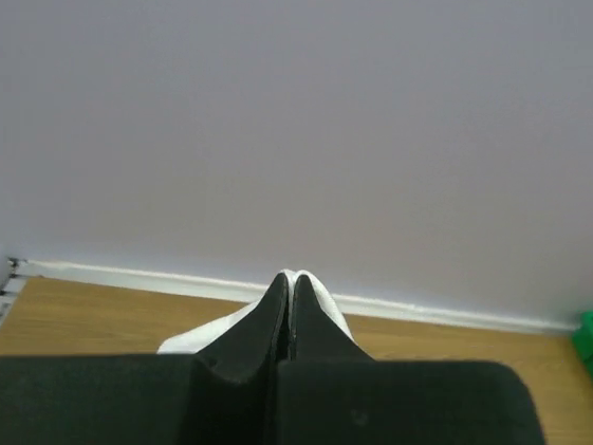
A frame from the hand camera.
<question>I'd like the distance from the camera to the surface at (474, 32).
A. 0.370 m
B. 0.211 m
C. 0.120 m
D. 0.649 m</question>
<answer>A</answer>
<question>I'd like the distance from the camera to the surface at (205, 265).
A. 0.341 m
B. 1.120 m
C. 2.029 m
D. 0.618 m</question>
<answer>D</answer>
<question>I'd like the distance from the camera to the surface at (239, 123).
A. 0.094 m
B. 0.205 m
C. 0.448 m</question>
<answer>C</answer>
